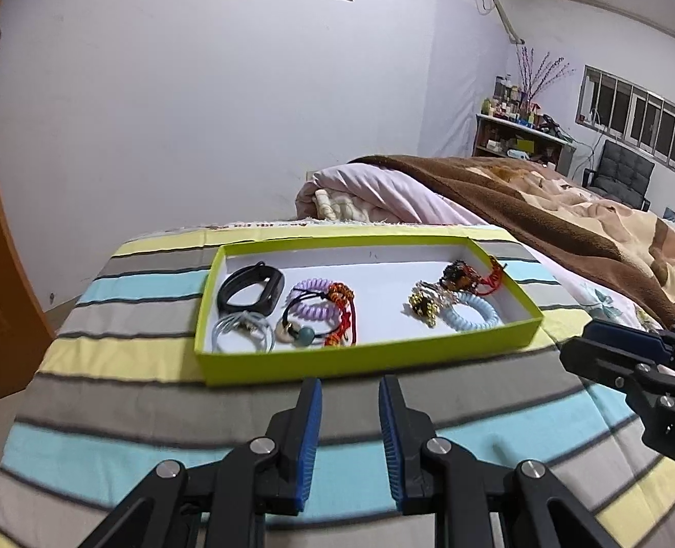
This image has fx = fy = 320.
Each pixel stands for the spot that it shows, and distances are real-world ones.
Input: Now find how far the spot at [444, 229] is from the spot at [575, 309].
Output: 0.216 meters.
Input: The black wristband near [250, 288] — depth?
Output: 0.296 meters.
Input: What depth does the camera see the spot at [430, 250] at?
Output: 0.350 meters.
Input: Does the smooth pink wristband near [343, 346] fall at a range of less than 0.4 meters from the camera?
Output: This photo doesn't show any smooth pink wristband.
